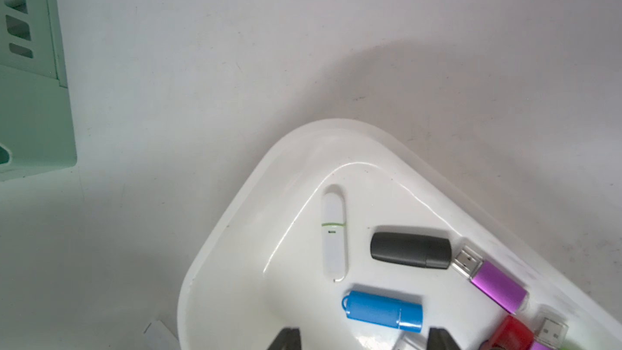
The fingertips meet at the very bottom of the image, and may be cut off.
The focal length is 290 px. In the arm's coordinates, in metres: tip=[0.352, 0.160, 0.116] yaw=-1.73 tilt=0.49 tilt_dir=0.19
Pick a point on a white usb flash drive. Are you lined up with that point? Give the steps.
White usb flash drive: pixel (333, 240)
Where the gripper would land: (383, 260)
Offset right in the image ≈ -0.036 m
Offset up in the image ≈ 0.009 m
Image right, in the arm's axes = (cos(yaw), sin(yaw)) = (cos(-1.73), sin(-1.73)) = (-0.159, -0.987)
Image up, in the arm's axes = (-sin(yaw), cos(yaw)) = (0.987, -0.159)
Move = offset right × image right + offset up × image up = -0.036 × (-0.159, -0.987) + 0.009 × (0.987, -0.159) = (0.015, 0.034) m
New position = tip + move = (0.352, 0.160) + (0.015, 0.034) = (0.367, 0.194) m
Length of the move = √(0.015² + 0.034²) = 0.037 m
Lined up (within 0.02 m)? 0.037 ≥ 0.02, so no
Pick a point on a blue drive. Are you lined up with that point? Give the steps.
Blue drive: pixel (382, 311)
Where the gripper would land: (383, 260)
Offset right in the image ≈ 0.000 m
Offset up in the image ≈ -0.031 m
Image right, in the arm's axes = (cos(yaw), sin(yaw)) = (cos(-1.73), sin(-1.73)) = (-0.159, -0.987)
Image up, in the arm's axes = (-sin(yaw), cos(yaw)) = (0.987, -0.159)
Move = offset right × image right + offset up × image up = 0.000 × (-0.159, -0.987) + (-0.031) × (0.987, -0.159) = (-0.031, 0.005) m
New position = tip + move = (0.352, 0.160) + (-0.031, 0.005) = (0.321, 0.165) m
Length of the move = √((-0.031)² + 0.005²) = 0.031 m
Lined up (within 0.02 m)? 0.031 ≥ 0.02, so no
